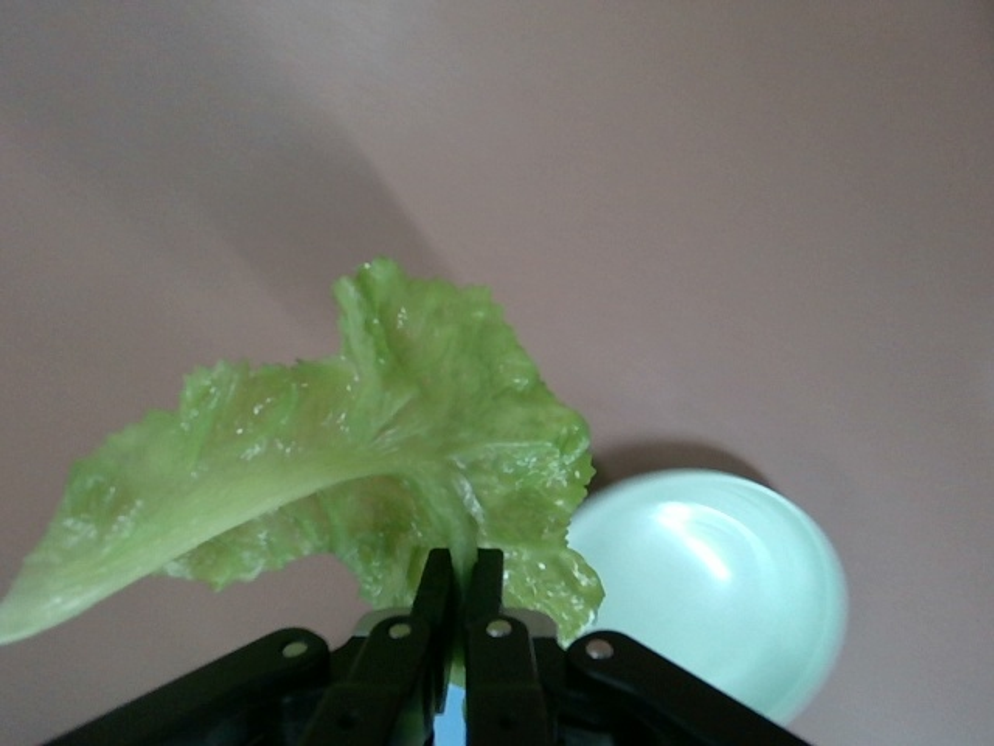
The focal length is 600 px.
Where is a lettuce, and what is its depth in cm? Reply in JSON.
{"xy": [423, 439], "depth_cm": 14.8}
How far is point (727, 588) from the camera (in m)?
0.378
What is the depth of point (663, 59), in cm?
31.1
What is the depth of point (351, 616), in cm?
37.4
